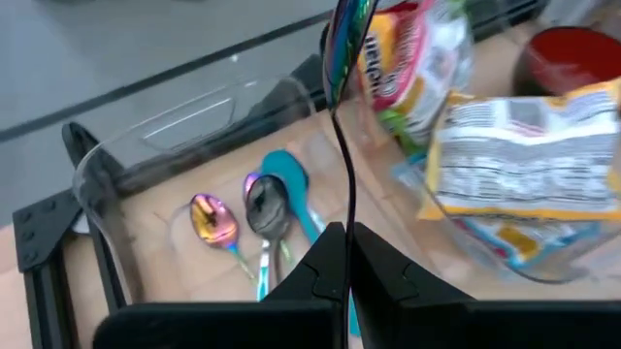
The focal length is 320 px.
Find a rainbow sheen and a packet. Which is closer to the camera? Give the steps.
Rainbow sheen: pixel (214, 223), depth: about 27.8 cm
Packet: pixel (522, 150), depth: about 22.1 cm
Compare the depths: 22.1 < 27.8
Closer: packet
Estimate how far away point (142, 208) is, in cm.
29.4
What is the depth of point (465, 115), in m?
0.244
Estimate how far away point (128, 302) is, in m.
0.246
